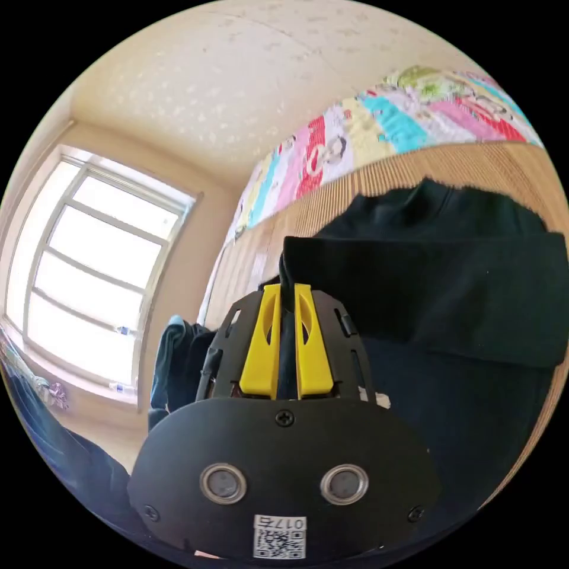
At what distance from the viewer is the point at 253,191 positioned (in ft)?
3.524

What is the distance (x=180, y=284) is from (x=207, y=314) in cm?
65.3

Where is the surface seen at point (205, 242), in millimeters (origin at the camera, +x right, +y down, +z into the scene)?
(-780, -474, 1482)

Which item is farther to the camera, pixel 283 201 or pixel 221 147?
pixel 221 147

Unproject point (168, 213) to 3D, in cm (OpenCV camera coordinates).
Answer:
(-134.9, -88.1, 150.8)

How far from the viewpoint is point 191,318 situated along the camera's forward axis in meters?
1.381

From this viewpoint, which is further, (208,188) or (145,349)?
(208,188)

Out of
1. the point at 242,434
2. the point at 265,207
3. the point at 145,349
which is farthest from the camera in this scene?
the point at 145,349

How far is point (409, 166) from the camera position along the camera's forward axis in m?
0.265

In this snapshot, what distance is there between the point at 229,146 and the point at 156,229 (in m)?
1.151

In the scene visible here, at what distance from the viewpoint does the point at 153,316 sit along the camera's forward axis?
45.98 inches

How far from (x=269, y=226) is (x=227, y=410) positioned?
706mm

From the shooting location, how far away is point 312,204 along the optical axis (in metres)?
0.499

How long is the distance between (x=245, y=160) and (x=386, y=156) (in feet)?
4.677

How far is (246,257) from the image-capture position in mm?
745

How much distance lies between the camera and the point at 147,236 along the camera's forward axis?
52.27 inches

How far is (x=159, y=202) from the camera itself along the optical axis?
1.384 meters

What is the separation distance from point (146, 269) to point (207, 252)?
2.309 ft

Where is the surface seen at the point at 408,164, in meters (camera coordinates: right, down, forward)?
(0.301, -0.308, 0.267)

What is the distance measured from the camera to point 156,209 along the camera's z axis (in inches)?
55.66

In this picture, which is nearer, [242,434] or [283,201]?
[242,434]

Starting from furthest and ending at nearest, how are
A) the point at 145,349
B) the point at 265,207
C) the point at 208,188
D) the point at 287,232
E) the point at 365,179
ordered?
the point at 208,188, the point at 145,349, the point at 265,207, the point at 287,232, the point at 365,179

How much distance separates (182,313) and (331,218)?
1.457 metres
